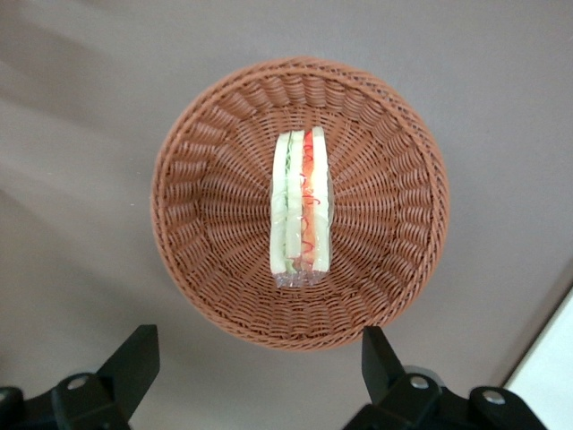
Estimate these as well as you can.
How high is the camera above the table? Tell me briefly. It's 39.0 cm up.
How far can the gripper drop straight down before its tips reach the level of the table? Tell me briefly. I'd estimate 24.2 cm.
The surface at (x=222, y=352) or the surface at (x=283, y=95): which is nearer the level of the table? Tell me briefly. It's the surface at (x=222, y=352).
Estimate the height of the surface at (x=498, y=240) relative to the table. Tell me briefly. Its height is 0.0 cm.
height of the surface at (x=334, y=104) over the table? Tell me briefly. Its height is 2.5 cm.
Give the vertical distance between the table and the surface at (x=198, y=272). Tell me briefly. Its height is 3.9 cm.
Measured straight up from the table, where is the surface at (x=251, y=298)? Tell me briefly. It's 2.3 cm up.
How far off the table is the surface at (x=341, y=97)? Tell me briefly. Its height is 3.8 cm.
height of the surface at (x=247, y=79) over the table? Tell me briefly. Its height is 5.9 cm.
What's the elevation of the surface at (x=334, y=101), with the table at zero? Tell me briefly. It's 2.8 cm up.
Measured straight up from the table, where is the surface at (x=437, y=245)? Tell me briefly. Its height is 6.0 cm.
